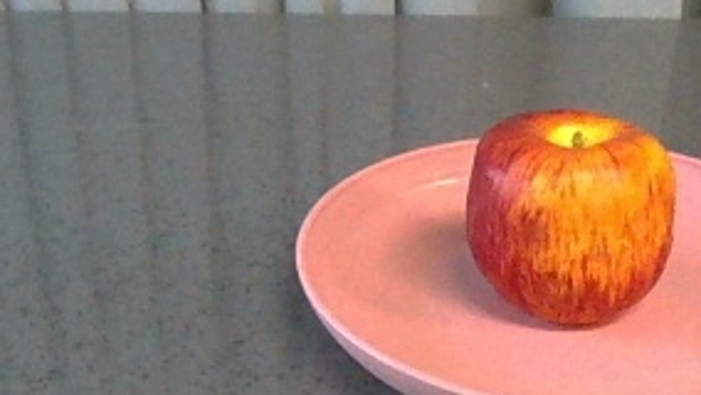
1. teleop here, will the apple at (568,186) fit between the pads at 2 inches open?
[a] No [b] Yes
a
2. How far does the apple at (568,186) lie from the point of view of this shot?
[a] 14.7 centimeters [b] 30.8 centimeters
b
